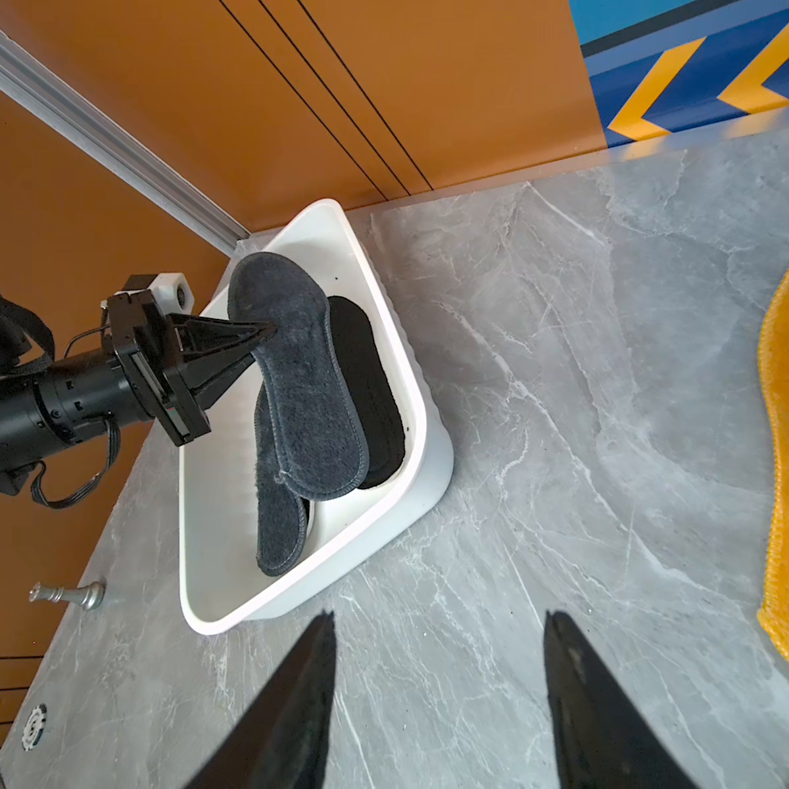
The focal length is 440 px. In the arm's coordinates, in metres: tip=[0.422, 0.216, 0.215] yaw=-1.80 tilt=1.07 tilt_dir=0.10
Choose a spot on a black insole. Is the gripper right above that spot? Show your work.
Black insole: pixel (371, 403)
Spot straight below the gripper: (630, 650)
Offset right in the picture ≈ -0.185 m
Offset up in the picture ≈ 0.184 m
Picture right, in the arm's axes = (cos(yaw), sin(yaw)) = (cos(-1.80), sin(-1.80)) = (-0.227, -0.974)
Picture up, in the arm's axes = (-sin(yaw), cos(yaw)) = (0.974, -0.227)
Move = offset right × picture right + offset up × picture up = -0.185 × (-0.227, -0.974) + 0.184 × (0.974, -0.227) = (0.221, 0.138) m
Target = tip + move = (0.422, 0.216) + (0.221, 0.138) = (0.643, 0.354) m
Length of the move = √(0.221² + 0.138²) = 0.261 m
Lined up (within 0.02 m)? 0.261 ≥ 0.02, so no
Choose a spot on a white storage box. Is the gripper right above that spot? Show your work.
White storage box: pixel (423, 436)
Spot straight below the gripper: (630, 650)
Offset right in the picture ≈ -0.091 m
Offset up in the picture ≈ 0.111 m
Picture right, in the arm's axes = (cos(yaw), sin(yaw)) = (cos(-1.80), sin(-1.80)) = (-0.227, -0.974)
Picture up, in the arm's axes = (-sin(yaw), cos(yaw)) = (0.974, -0.227)
Move = offset right × picture right + offset up × picture up = -0.091 × (-0.227, -0.974) + 0.111 × (0.974, -0.227) = (0.129, 0.063) m
Target = tip + move = (0.422, 0.216) + (0.129, 0.063) = (0.551, 0.279) m
Length of the move = √(0.129² + 0.063²) = 0.144 m
Lined up (within 0.02 m)? 0.144 ≥ 0.02, so no
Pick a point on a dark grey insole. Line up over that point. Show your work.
Dark grey insole: pixel (300, 383)
Spot straight below the gripper: (630, 650)
Offset right in the picture ≈ -0.195 m
Offset up in the picture ≈ 0.169 m
Picture right, in the arm's axes = (cos(yaw), sin(yaw)) = (cos(-1.80), sin(-1.80)) = (-0.227, -0.974)
Picture up, in the arm's axes = (-sin(yaw), cos(yaw)) = (0.974, -0.227)
Move = offset right × picture right + offset up × picture up = -0.195 × (-0.227, -0.974) + 0.169 × (0.974, -0.227) = (0.209, 0.152) m
Target = tip + move = (0.422, 0.216) + (0.209, 0.152) = (0.631, 0.368) m
Length of the move = √(0.209² + 0.152²) = 0.258 m
Lined up already (within 0.02 m)? 0.258 ≥ 0.02, so no
